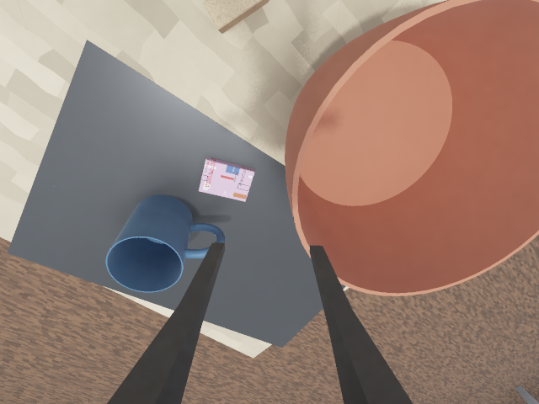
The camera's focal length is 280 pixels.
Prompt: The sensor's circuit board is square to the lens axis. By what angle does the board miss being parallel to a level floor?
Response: 30°

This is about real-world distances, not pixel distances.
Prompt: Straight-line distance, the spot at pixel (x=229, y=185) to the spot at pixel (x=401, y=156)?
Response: 8.5 in

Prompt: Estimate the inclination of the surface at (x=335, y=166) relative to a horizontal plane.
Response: 0°

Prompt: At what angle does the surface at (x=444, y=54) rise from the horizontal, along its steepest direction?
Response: 77°

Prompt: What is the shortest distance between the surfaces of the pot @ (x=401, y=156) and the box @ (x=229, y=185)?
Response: 1.6 in

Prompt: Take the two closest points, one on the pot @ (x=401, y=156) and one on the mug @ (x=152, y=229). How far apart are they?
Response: 3.7 in

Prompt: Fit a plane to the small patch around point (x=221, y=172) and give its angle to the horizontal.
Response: 0°

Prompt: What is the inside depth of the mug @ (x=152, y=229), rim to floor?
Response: 3.3 in

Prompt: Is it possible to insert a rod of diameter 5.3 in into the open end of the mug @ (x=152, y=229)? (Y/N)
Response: N

